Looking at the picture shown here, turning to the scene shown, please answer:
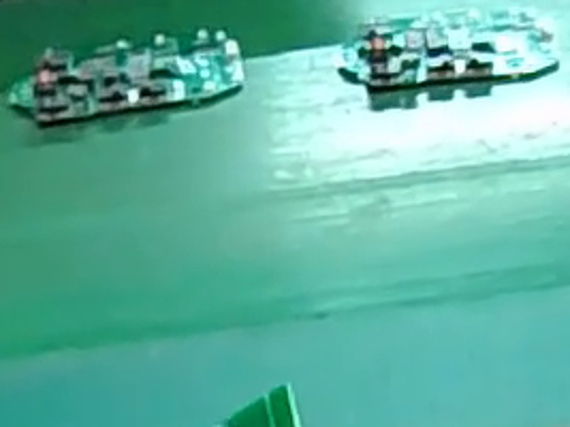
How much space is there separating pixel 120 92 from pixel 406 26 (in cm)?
13.1

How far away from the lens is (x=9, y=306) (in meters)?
0.471

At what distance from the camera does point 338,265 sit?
462 mm

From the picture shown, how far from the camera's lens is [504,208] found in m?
0.484

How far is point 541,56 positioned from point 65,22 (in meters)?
0.224

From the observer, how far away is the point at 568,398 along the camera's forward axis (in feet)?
1.363

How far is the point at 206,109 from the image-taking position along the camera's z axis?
532 millimetres

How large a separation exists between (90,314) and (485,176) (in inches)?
6.48

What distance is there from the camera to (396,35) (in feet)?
1.791

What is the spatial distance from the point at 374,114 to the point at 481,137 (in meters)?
0.049

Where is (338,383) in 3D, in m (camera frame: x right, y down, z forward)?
(0.019, 0.058, 0.422)

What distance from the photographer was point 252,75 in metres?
0.544

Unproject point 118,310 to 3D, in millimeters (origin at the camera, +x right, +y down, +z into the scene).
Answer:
(-61, 36, 463)

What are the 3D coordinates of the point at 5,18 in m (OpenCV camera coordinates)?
(-0.132, -0.093, 0.591)

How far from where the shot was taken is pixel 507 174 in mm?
496

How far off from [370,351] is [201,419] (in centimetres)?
6.4

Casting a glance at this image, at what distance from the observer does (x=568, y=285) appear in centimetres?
45.4
